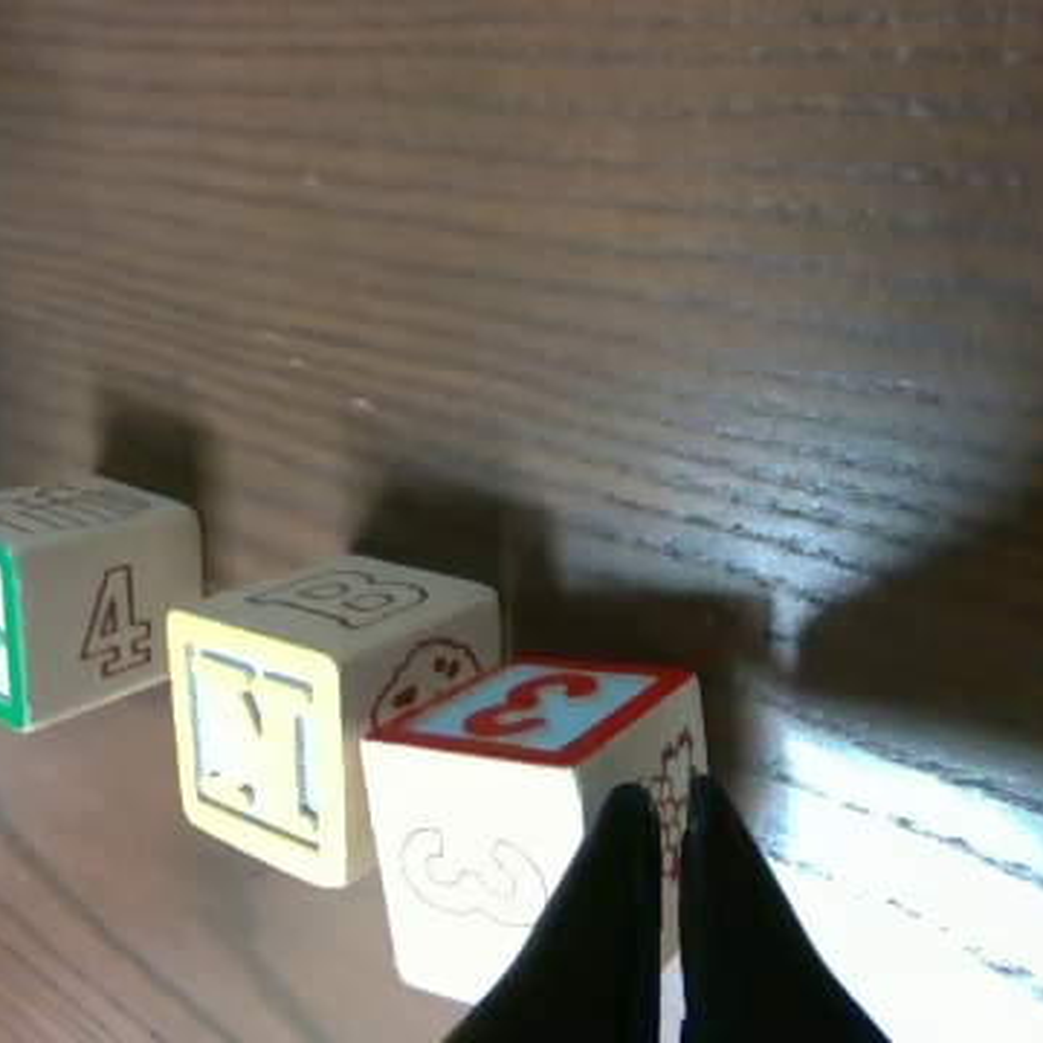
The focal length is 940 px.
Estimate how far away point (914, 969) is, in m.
0.11
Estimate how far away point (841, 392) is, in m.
0.10
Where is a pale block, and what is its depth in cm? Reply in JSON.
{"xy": [328, 647], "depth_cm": 10.7}
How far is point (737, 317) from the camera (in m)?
0.11
